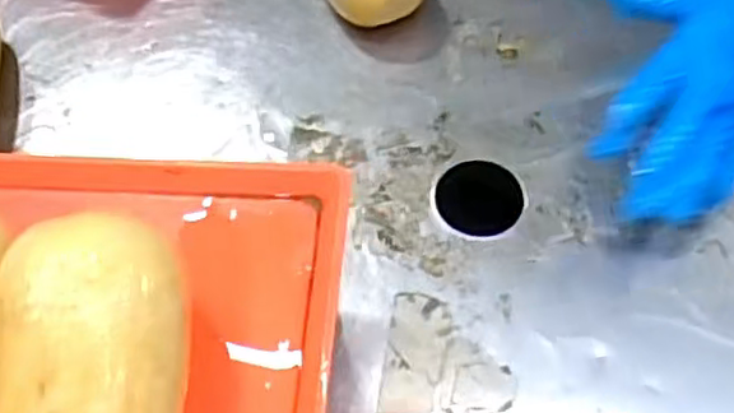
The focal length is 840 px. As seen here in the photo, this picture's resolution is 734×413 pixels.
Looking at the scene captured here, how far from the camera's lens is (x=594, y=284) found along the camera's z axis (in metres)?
0.53

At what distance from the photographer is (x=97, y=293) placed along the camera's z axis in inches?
13.04

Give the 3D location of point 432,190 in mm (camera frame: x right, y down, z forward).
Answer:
(45, -11, 570)

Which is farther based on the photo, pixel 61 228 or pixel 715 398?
pixel 715 398

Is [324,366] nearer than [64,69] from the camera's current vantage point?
Yes

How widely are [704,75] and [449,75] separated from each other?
0.18m

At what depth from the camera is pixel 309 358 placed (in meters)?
0.39

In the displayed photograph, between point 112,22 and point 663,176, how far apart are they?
1.450ft

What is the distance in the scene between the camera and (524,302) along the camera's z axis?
1.719 feet

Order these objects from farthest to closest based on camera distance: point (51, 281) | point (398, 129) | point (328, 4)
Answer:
point (328, 4)
point (398, 129)
point (51, 281)

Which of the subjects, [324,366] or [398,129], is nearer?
[324,366]

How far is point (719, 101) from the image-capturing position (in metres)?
0.51

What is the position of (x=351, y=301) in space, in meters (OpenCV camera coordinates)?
(-0.010, 0.059, 0.532)

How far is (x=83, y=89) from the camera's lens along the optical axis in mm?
639

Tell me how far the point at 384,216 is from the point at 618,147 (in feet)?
0.52

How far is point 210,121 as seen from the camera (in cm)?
61.6

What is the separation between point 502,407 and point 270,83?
0.29 m

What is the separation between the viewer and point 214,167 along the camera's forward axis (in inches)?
17.66

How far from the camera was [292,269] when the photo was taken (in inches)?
16.16

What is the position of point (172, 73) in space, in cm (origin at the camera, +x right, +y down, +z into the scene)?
(-15.0, -10.3, 64.7)

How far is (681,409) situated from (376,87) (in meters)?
0.30

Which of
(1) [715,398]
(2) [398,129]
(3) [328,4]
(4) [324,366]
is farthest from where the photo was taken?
(3) [328,4]

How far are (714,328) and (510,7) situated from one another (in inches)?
11.25
